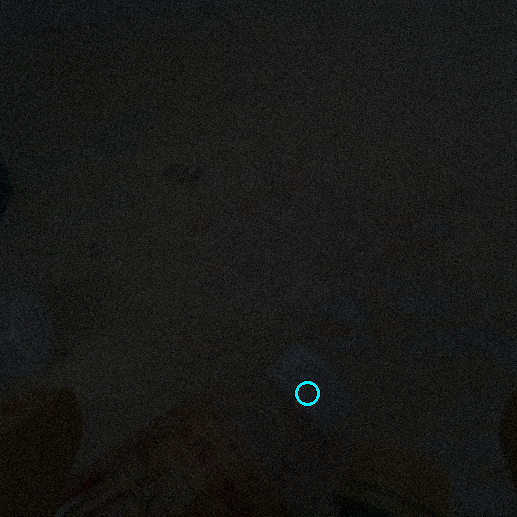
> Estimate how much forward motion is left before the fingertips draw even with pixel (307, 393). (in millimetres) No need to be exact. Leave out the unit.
30
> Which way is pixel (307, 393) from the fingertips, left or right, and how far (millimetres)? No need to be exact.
right: 5
